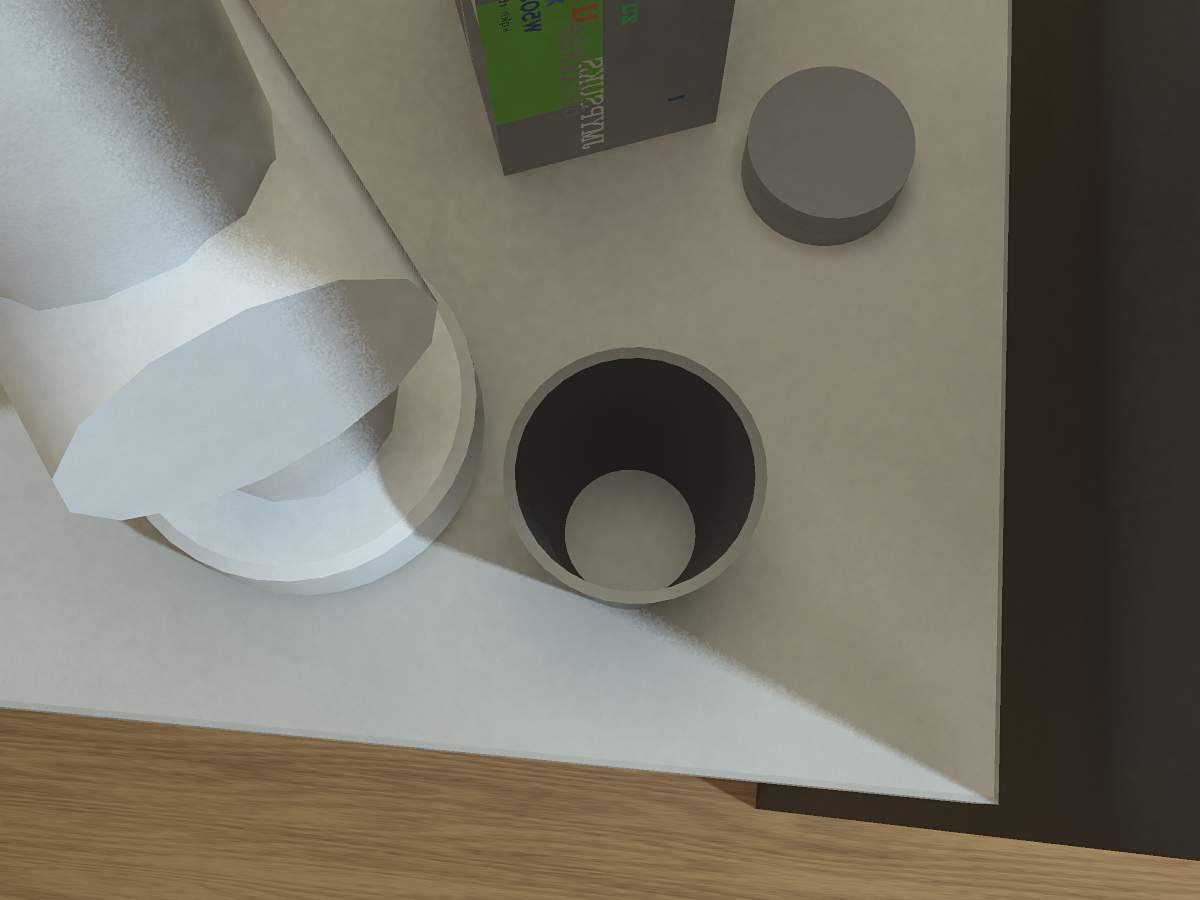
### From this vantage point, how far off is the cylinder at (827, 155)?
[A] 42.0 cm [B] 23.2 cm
A

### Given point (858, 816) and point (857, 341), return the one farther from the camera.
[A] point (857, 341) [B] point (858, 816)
B

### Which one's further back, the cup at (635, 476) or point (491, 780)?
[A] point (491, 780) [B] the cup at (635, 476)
A

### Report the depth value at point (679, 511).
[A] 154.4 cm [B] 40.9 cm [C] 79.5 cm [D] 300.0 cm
B

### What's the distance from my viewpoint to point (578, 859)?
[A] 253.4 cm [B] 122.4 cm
B

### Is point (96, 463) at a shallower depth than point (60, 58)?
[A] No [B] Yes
A

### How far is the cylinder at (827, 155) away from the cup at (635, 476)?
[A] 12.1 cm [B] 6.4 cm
A

